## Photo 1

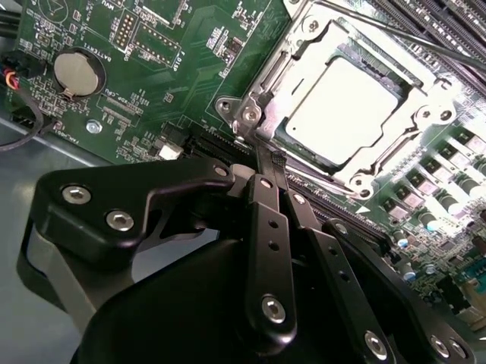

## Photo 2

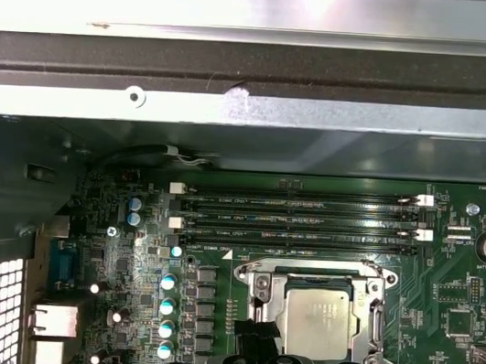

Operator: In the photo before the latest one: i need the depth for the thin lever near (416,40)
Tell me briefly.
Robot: Depth: 12.8cm.
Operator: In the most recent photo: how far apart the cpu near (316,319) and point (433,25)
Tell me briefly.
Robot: Around 22.4cm.
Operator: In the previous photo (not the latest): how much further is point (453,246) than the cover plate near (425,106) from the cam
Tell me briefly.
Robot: By about 5.4cm.
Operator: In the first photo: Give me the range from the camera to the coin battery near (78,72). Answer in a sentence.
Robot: It's about 13.6cm away.
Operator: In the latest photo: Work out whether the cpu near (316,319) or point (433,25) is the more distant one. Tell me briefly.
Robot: Looks like point (433,25).
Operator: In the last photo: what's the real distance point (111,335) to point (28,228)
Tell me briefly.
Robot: Estimated: 9.8cm.
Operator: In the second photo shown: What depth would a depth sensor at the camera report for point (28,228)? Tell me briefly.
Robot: Somewhere near 15.6cm.
